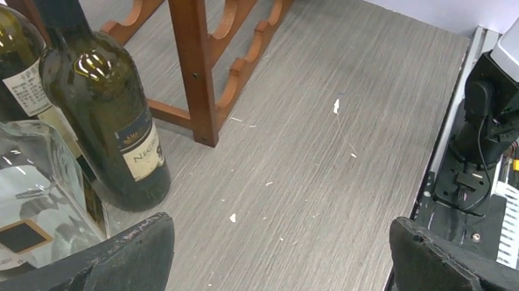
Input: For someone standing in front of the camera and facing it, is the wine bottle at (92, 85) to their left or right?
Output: right
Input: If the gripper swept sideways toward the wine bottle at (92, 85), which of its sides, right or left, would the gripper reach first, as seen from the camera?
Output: right
